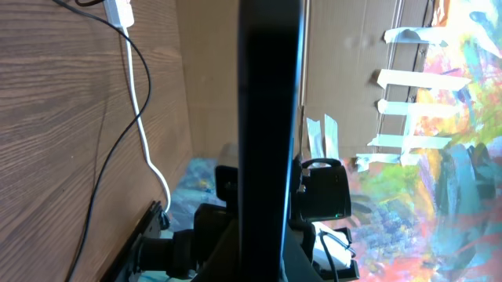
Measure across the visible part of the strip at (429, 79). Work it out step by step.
Real span: about 34.5 cm
Endpoints: (377, 78), (469, 81)
Span in pixels = sqrt((469 - 377)^2 + (81 - 78)^2) = 92 px
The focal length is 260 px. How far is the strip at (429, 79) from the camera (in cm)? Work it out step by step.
Depth = focal length * real span / span in pixels = 260 * 34.5 / 92 = 97.5 cm
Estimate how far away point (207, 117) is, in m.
0.992
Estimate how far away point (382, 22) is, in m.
0.849
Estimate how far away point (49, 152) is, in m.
0.333
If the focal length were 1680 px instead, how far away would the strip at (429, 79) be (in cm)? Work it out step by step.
Depth = focal length * real span / span in pixels = 1680 * 34.5 / 92 = 630.0 cm
